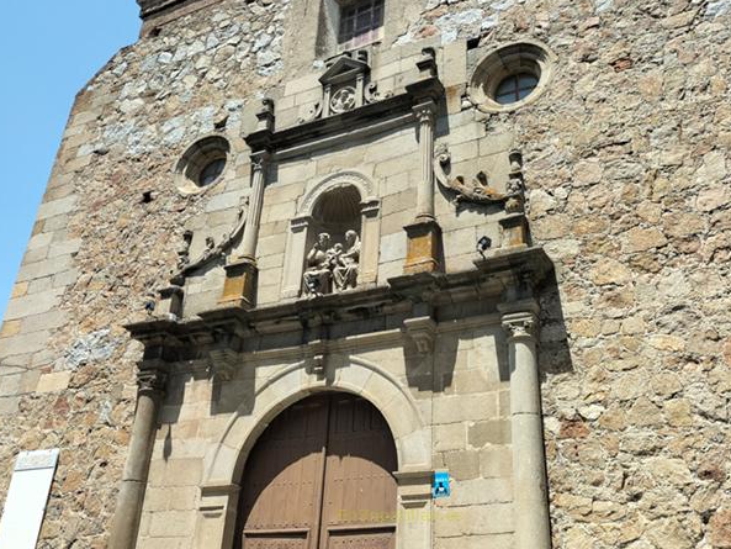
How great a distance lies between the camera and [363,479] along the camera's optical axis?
22.7 ft

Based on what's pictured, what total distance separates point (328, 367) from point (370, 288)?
0.90 meters

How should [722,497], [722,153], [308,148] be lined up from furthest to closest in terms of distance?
[308,148], [722,153], [722,497]

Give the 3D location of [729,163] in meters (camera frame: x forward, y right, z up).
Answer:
(6.27, 3.13, 0.95)

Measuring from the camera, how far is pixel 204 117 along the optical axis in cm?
1018

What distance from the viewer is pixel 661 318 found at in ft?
19.8

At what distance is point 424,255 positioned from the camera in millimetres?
7151

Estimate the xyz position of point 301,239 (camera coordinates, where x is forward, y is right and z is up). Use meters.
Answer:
(8.31, -0.71, 0.38)

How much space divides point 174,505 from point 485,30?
239 inches

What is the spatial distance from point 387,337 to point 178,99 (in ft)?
17.8

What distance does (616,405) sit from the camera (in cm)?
594

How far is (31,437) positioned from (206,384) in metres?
2.49

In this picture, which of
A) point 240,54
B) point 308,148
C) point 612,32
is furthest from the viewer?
point 240,54

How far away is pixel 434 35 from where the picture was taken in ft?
28.6

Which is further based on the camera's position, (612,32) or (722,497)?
(612,32)

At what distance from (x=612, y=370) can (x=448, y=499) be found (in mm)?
1726

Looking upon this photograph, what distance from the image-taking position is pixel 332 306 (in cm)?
751

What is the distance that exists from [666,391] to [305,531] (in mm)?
3455

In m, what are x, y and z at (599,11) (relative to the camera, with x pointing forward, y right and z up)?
(7.64, 2.45, 2.75)

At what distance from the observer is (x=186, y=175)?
996 centimetres

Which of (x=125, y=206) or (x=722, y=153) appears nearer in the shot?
(x=722, y=153)

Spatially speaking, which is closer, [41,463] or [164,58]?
[41,463]

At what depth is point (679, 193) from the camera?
6399mm
